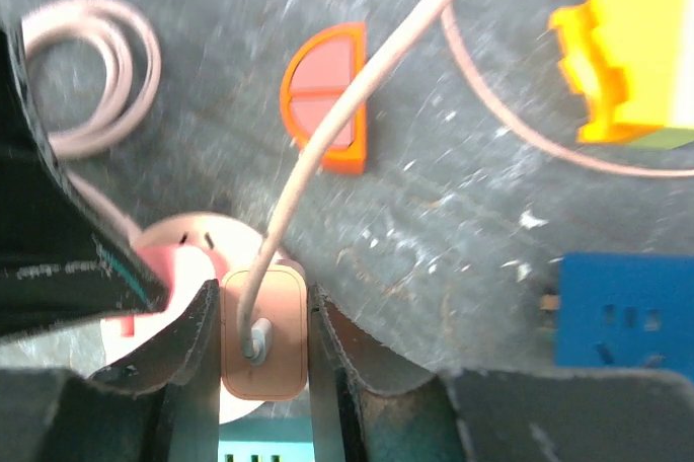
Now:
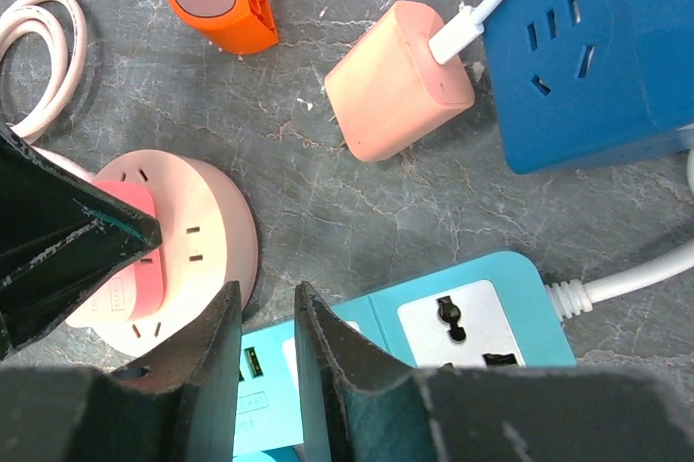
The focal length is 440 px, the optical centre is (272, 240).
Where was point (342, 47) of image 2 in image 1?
[420, 202]
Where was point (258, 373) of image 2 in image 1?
out of view
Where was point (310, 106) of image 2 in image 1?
[374, 243]
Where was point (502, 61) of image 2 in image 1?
[575, 311]
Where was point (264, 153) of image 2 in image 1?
[318, 268]
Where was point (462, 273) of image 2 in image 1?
hidden
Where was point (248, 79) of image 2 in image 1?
[322, 193]
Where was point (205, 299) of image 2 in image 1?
[240, 403]
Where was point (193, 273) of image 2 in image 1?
hidden
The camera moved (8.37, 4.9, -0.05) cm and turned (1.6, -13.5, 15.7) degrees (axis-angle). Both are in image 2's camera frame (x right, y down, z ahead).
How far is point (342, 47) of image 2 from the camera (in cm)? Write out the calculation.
Match in image 1: (420, 202)
Lens distortion: small
Without the rotation = (420, 202) rotated by (-1.6, 13.5, -15.7) degrees = (529, 153)
Parallax in x = 529 − 342 = 187 px
Pixels from centre = 529 − 272 = 257 px
Depth = (focal length × move right − pixels from centre × move ahead) / parallax = (440 × 8.37 − 257 × (-0.05)) / 187 = (3682.8 − (-12.85)) / 187 = 3695.65 / 187 = 19.8 cm
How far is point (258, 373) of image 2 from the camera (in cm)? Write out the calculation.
Match in image 1: out of view, so can't triangulate
Estimated depth ≈ 18.4 cm
